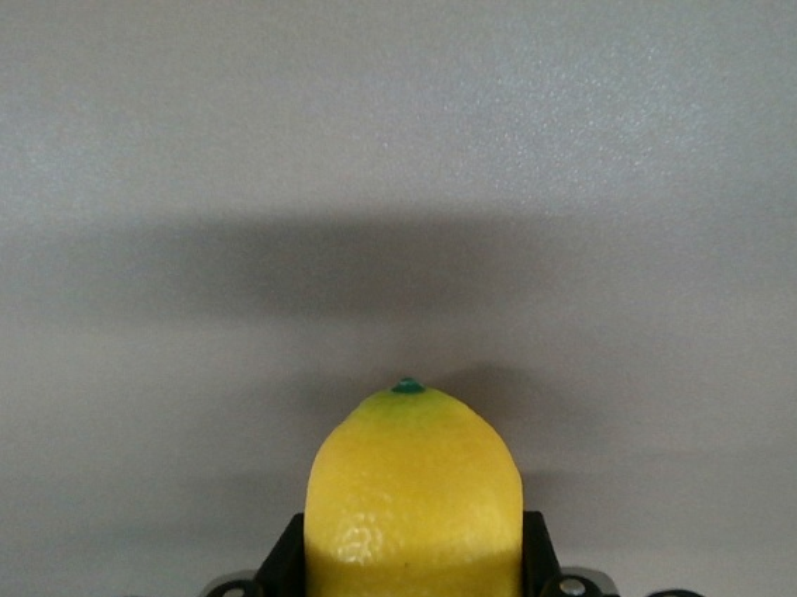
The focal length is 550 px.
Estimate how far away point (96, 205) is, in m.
0.159
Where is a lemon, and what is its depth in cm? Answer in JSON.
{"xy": [413, 523], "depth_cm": 12.7}
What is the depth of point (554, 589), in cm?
11.3
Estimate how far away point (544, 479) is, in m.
0.179
